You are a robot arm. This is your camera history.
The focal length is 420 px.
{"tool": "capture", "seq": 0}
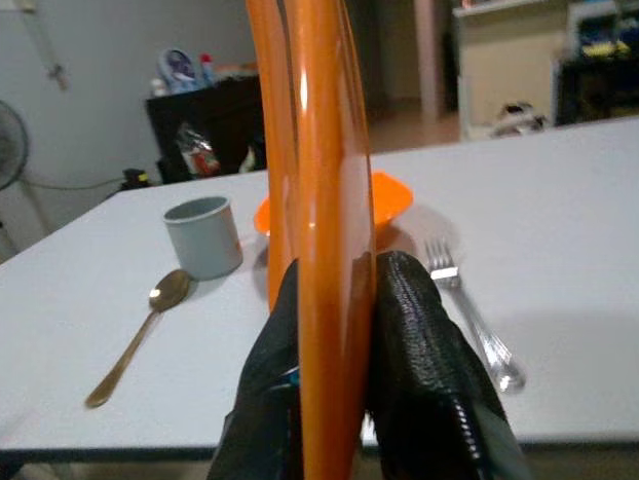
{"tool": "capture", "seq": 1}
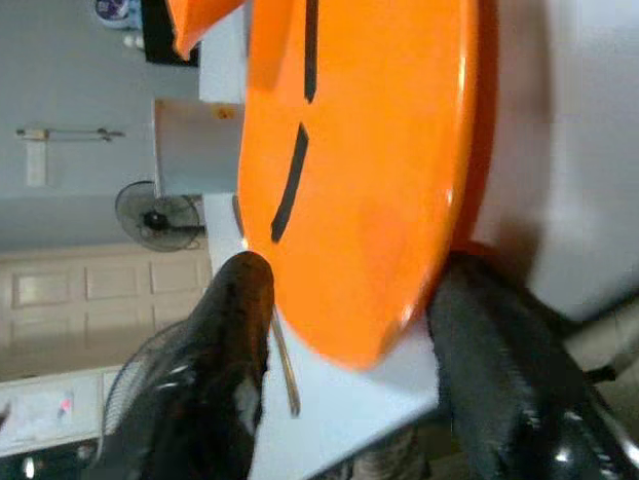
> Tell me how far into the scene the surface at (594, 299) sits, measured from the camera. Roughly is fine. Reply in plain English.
Depth: 73 mm.
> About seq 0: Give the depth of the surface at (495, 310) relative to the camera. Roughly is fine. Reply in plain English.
About 340 mm.
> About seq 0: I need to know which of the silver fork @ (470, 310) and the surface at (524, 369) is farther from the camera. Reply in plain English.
Farther: the silver fork @ (470, 310)
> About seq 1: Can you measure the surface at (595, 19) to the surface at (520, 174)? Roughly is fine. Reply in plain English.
They're about 28 mm apart.
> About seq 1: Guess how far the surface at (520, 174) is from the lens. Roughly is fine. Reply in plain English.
The depth is 83 mm.
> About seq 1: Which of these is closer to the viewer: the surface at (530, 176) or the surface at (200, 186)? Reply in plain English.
The surface at (530, 176), by the look of it.
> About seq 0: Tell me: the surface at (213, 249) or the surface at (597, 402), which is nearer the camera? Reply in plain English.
The surface at (597, 402) sits closer.
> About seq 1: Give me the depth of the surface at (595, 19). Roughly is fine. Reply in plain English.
The surface at (595, 19) sits about 70 mm away.
